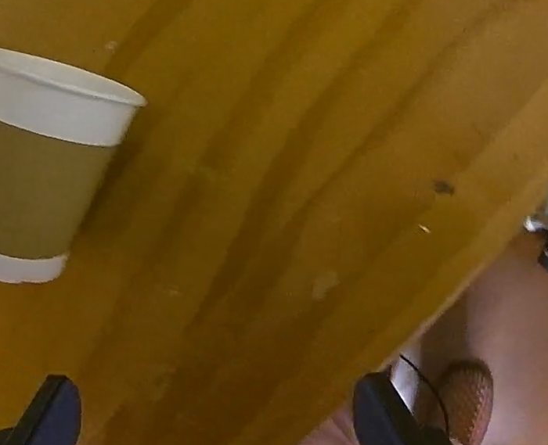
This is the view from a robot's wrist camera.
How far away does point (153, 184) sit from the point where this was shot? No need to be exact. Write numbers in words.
nineteen centimetres
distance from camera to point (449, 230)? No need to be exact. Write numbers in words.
sixteen centimetres
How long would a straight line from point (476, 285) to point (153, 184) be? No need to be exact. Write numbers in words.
seventy-seven centimetres
